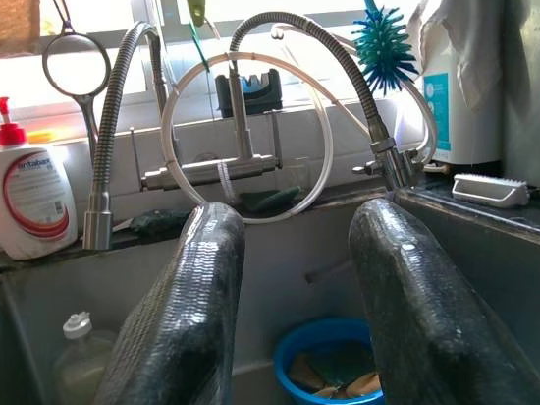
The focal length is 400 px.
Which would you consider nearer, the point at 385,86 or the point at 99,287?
the point at 385,86

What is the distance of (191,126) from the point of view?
0.548m

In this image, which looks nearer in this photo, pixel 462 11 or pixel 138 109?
pixel 462 11

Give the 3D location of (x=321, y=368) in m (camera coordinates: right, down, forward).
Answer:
(0.068, 0.219, 0.515)

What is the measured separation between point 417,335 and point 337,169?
1.767 feet

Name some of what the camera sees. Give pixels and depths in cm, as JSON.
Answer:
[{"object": "blue bowl", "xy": [336, 369], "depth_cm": 51.0}, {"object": "small bottle", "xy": [76, 364], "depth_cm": 43.3}]

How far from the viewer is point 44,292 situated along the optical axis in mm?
474

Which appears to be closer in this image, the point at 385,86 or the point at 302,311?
the point at 385,86

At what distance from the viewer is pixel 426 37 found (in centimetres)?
50.2

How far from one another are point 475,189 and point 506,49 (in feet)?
0.554

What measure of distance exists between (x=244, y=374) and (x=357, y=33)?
0.474 meters

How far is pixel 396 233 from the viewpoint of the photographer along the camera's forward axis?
80mm

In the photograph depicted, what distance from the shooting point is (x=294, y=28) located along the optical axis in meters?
0.441

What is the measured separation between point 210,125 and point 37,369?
1.261 ft

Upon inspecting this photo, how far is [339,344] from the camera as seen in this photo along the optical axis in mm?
550

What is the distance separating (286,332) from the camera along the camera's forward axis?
1.878 ft

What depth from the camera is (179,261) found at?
6.9 centimetres

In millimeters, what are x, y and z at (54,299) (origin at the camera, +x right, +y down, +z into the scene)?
(-266, 119, 478)
